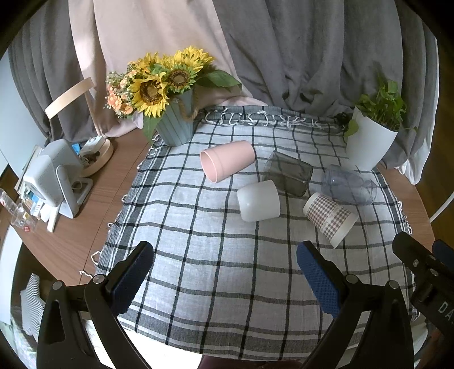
From where the picture was taken, the pink cup @ (227, 160) is about 34 cm away.
To grasp the frosted white cup @ (259, 201), the gripper must open about 7 cm.
The nearer to the camera, of the white planter and the houndstooth paper cup @ (330, 218), is the houndstooth paper cup.
The distance between the camera and the sunflower pot comes out to 42 cm.
The depth of the frosted white cup @ (259, 201) is 28 cm.
When the checked cloth and the round wooden table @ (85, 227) are compared by camera distance, the farther is the round wooden table.
